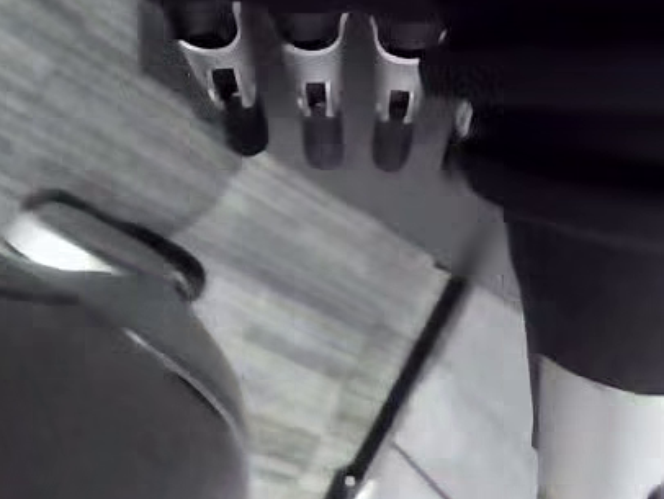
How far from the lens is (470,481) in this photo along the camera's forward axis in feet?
1.837

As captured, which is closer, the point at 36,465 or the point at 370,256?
the point at 36,465

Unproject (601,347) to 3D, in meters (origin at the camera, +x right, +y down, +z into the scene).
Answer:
(0.039, 0.014, 0.068)

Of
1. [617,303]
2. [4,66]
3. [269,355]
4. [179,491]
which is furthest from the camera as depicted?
[269,355]

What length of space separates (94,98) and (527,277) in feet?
1.993

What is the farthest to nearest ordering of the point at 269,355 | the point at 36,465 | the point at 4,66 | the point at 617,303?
the point at 269,355, the point at 4,66, the point at 36,465, the point at 617,303

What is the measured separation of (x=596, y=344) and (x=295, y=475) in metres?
0.697

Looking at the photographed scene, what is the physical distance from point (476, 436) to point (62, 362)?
0.549 m

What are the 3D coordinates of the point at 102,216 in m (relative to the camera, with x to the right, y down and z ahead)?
(-0.268, -0.037, 0.589)

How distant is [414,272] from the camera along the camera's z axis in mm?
714

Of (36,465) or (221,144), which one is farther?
(221,144)

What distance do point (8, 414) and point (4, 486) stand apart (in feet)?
0.063

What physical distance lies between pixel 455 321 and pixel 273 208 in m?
0.322

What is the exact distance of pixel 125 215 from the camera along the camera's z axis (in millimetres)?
597

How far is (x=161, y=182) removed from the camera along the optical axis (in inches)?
23.96

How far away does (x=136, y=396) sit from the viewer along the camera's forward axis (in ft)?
0.524

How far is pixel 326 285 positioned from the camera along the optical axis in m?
0.666

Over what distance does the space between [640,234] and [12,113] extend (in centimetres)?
63.6

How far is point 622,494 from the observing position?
0.078 m

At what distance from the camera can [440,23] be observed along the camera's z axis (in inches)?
2.56

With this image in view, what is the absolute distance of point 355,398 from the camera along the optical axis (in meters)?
0.706

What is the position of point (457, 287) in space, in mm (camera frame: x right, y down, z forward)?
(193, 58, 737)

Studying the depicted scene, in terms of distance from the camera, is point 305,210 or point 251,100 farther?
point 305,210
